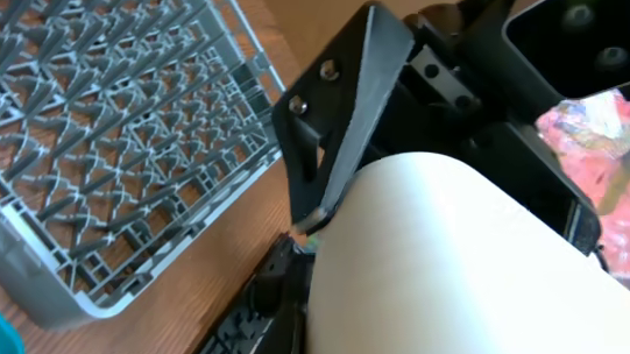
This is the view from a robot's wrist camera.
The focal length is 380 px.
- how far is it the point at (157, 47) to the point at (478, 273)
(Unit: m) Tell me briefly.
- They're about 0.643 m apart.
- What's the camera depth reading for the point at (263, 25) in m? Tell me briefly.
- Depth: 0.887 m.
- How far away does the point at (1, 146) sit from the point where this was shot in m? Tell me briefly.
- I'd estimate 0.394 m.
